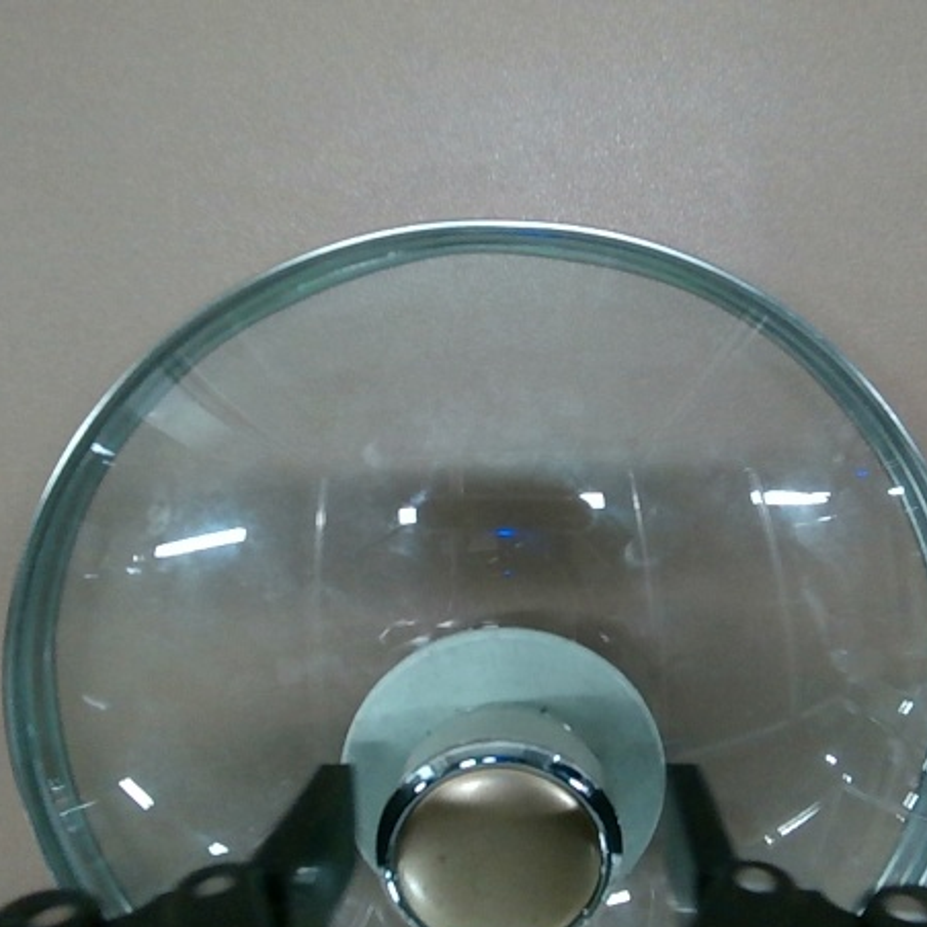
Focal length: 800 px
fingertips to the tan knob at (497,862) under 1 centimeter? no
